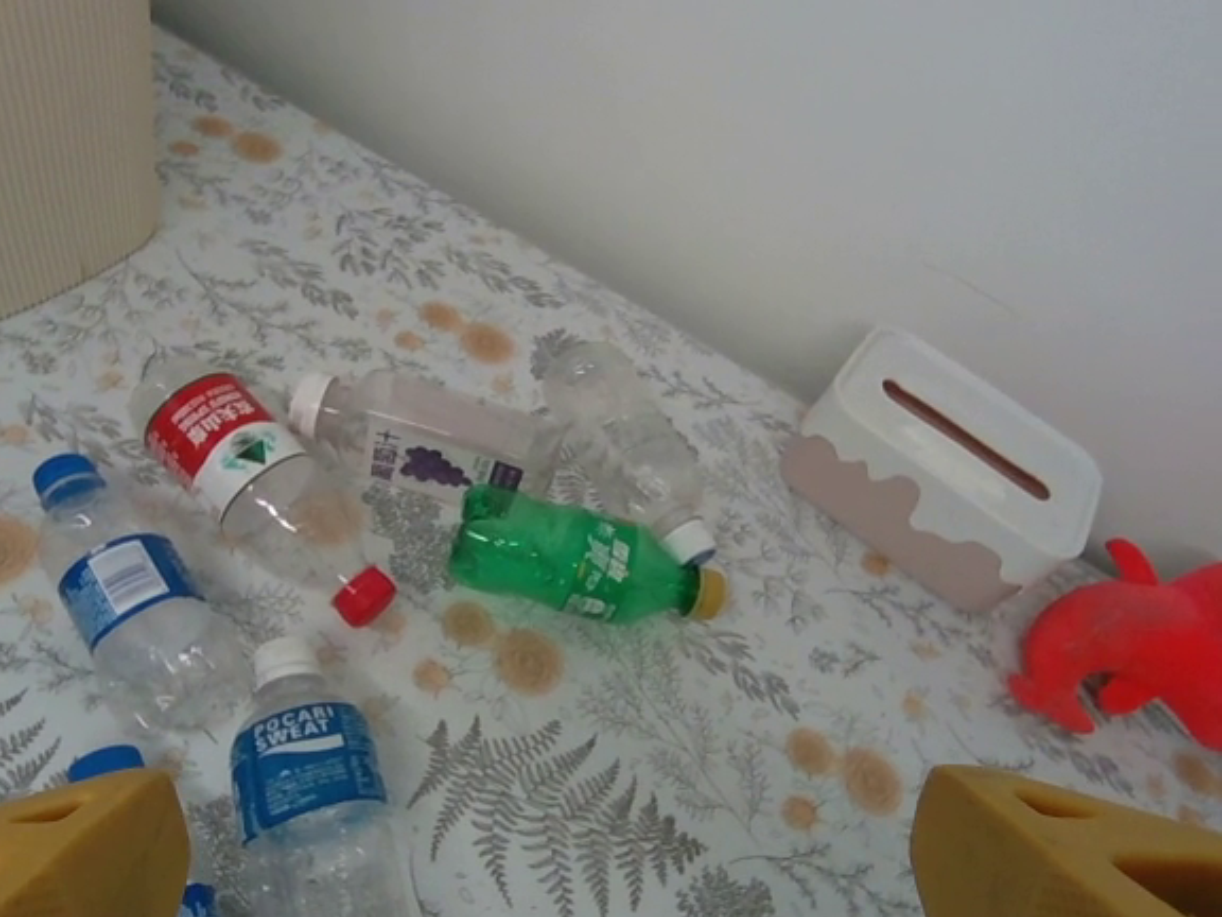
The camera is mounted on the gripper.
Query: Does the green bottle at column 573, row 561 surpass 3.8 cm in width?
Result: yep
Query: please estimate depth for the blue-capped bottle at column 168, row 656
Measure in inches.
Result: Somewhere near 14.7 in.
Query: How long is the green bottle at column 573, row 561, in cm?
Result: I'd say 16.1 cm.
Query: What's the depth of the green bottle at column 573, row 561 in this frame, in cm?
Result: Close to 45.8 cm.
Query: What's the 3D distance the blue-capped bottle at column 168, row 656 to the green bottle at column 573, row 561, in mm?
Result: Around 207 mm.
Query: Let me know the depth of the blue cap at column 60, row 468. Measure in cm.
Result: The camera is 42.3 cm from the blue cap at column 60, row 468.
